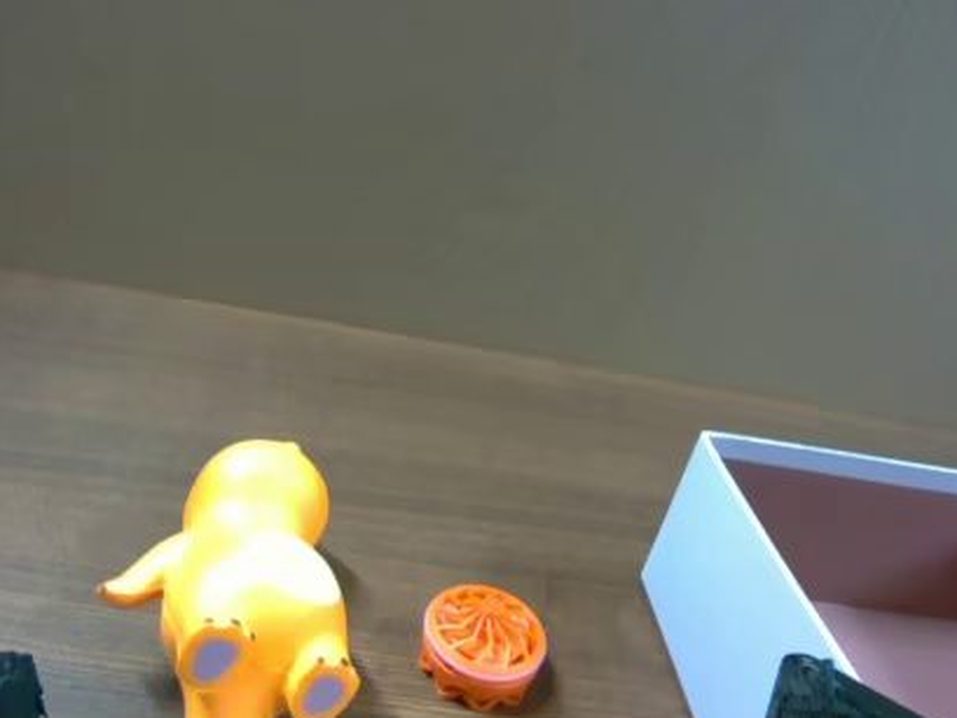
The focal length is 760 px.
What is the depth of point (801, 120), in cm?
53.3
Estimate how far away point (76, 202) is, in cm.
58.7
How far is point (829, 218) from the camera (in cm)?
56.8
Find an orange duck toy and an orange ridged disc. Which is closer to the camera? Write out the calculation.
Orange duck toy: pixel (253, 611), depth ≈ 24.3 cm
Orange ridged disc: pixel (483, 641), depth ≈ 30.9 cm
Compare the depths: 24.3 < 30.9
Answer: orange duck toy
